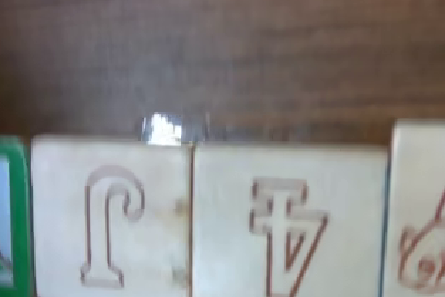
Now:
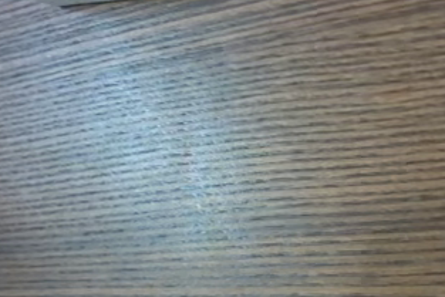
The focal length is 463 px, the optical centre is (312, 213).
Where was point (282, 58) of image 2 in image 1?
out of view
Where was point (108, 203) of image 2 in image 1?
out of view
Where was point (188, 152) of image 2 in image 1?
out of view
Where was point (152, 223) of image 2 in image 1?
out of view
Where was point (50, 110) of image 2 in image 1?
out of view
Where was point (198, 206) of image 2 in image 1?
out of view
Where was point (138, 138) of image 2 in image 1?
out of view
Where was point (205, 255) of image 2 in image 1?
out of view
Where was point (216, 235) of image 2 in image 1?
out of view
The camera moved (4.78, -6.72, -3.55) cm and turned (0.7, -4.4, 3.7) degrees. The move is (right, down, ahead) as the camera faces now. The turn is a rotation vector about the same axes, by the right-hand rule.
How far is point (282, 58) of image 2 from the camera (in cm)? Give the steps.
Match in image 1: out of view, so can't triangulate
Estimated depth ≈ 11.4 cm
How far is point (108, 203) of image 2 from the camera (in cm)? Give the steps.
Match in image 1: out of view, so can't triangulate
Estimated depth ≈ 13.2 cm
